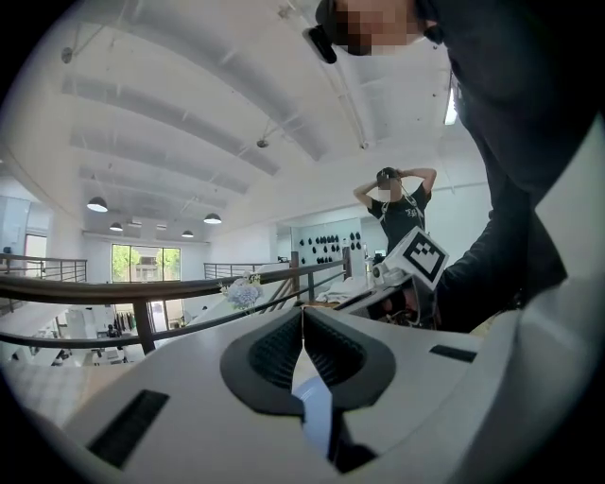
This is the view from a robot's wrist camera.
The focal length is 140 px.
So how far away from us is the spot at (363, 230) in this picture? 4272 millimetres.
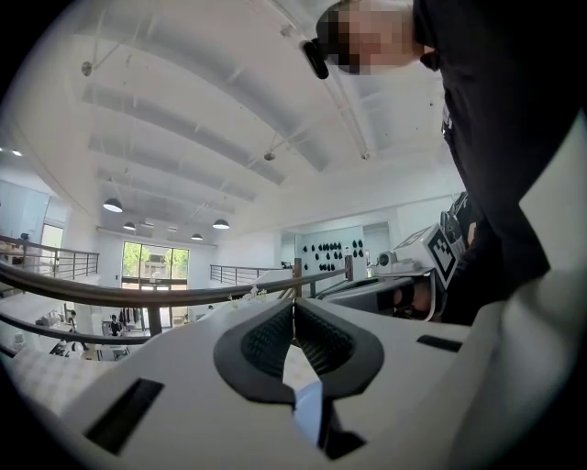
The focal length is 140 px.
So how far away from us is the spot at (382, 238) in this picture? 3875 millimetres.
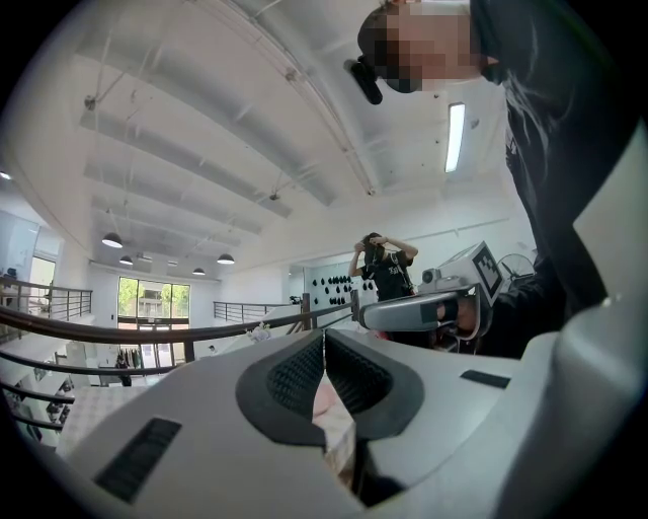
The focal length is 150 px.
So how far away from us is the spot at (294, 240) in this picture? 4353 millimetres.
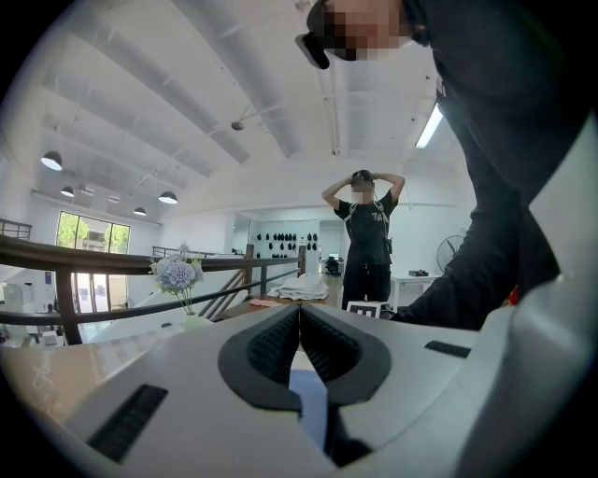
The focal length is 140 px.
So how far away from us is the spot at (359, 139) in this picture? 2531 millimetres.
